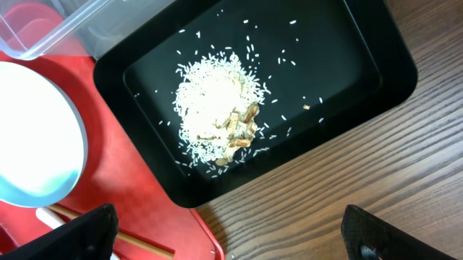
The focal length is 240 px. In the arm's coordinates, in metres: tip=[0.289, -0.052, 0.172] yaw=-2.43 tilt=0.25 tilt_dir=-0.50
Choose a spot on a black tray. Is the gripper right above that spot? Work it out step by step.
Black tray: pixel (354, 69)
Going straight down, the gripper lands at: (244, 130)
Error right in the image: about 0.114 m
Error up in the image: about 0.068 m
Image right, in the arm's axes = (cos(yaw), sin(yaw)) = (cos(-2.43), sin(-2.43)) = (-0.757, -0.653)
Image up, in the arm's axes = (-sin(yaw), cos(yaw)) = (0.653, -0.757)
Move = error right * image right + error up * image up = 0.114 * (-0.757, -0.653) + 0.068 * (0.653, -0.757) = (-0.042, -0.126) m
New position = tip + move = (0.289, -0.052) + (-0.042, -0.126) = (0.247, -0.178) m
Distance to move = sqrt((-0.042)^2 + (-0.126)^2) = 0.133 m
Lined up (within 0.02 m)? 0.133 >= 0.02, so no
